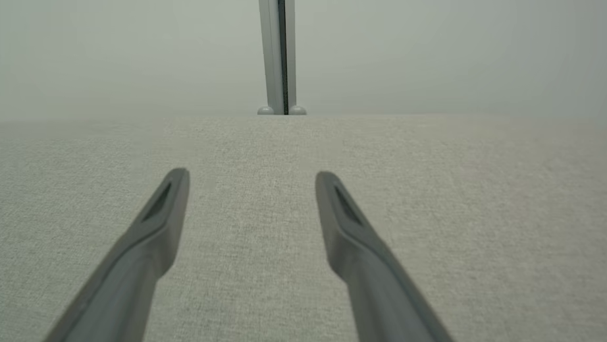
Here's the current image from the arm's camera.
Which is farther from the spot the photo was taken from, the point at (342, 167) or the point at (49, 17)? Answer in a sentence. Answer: The more distant is the point at (49, 17).
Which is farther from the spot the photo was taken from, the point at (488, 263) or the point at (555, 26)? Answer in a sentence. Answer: The more distant is the point at (555, 26).
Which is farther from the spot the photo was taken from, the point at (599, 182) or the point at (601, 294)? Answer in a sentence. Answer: The more distant is the point at (599, 182).
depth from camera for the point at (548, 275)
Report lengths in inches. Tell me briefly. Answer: 8.6 inches from the camera.
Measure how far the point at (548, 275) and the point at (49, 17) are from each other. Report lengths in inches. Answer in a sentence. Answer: I'd say 35.8 inches.
